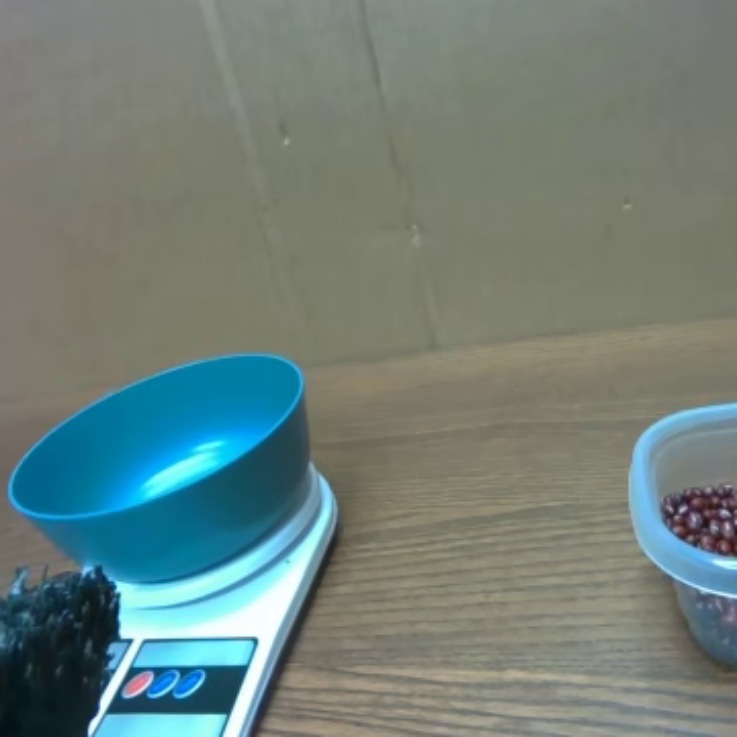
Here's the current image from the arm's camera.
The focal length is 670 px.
[request] What's the left-right and up-down distance between where the gripper is pointing and the white scale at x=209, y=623?
[reply] I'd say 4.8 in left and 7.6 in down.
[request] hmm, the blue bowl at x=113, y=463... left of my hand or right?
[reply] Pretty sure it's left.
[request] Distance the end effector must still advance to come level with the white scale?
[reply] Close to 7.2 in.
[request] How far is the blue bowl beyond where the jaws currently end, along the gripper axis?
[reply] Close to 11.4 in.
